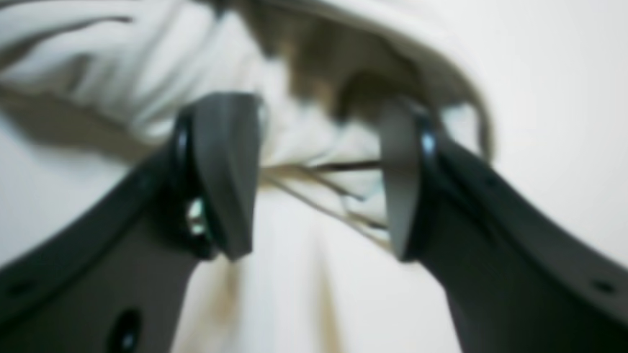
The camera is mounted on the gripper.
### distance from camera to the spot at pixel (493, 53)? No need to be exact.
Its depth is about 21 cm.

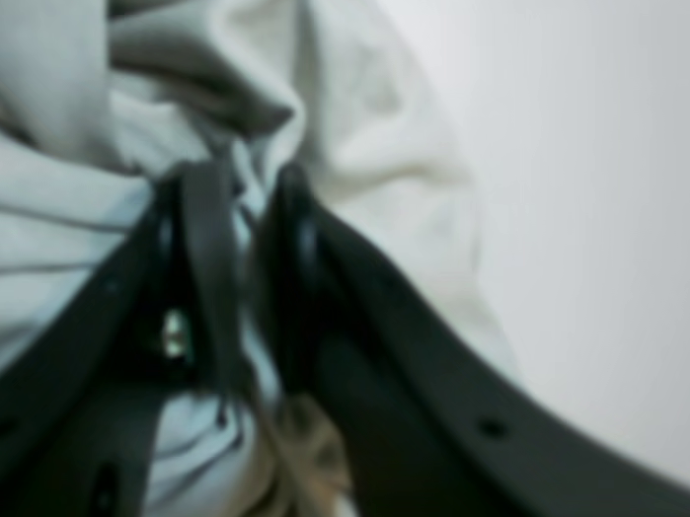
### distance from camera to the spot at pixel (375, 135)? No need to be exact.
Its depth is about 12 cm.

